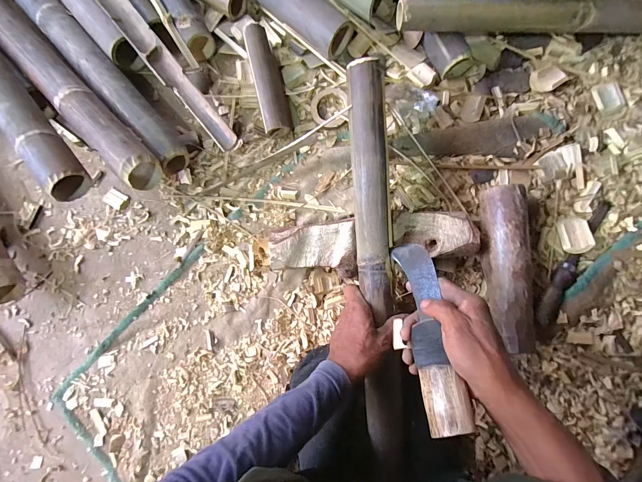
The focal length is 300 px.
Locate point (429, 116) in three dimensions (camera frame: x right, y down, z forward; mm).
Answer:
(192, -220, 538)

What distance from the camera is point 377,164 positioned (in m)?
0.442

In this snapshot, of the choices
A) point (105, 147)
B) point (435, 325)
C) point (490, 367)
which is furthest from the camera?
point (105, 147)

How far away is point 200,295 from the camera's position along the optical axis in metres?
0.544

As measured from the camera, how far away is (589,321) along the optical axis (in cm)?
47.5

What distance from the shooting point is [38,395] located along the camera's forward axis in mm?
543

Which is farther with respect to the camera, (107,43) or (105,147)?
(107,43)

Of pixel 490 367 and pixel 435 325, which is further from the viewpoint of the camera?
pixel 435 325

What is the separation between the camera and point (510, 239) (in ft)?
1.486

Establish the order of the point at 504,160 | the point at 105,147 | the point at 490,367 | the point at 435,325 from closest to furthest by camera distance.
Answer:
the point at 490,367, the point at 435,325, the point at 105,147, the point at 504,160

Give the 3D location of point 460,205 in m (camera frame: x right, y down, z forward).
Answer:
(0.236, -0.060, 0.514)

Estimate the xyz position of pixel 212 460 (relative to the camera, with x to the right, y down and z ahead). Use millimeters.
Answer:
(-107, 216, 298)

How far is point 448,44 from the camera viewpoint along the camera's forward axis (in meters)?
0.509

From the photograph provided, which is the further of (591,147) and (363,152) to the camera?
(591,147)

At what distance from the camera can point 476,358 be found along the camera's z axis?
0.954 ft

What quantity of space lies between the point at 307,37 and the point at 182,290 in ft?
1.666

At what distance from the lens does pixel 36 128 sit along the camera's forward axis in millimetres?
461

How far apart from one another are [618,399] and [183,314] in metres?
0.714

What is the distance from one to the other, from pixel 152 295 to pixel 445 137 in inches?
23.18

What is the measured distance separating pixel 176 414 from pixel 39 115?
538 mm

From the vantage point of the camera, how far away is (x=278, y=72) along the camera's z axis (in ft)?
1.867

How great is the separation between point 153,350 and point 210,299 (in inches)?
5.25

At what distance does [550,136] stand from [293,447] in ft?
2.011
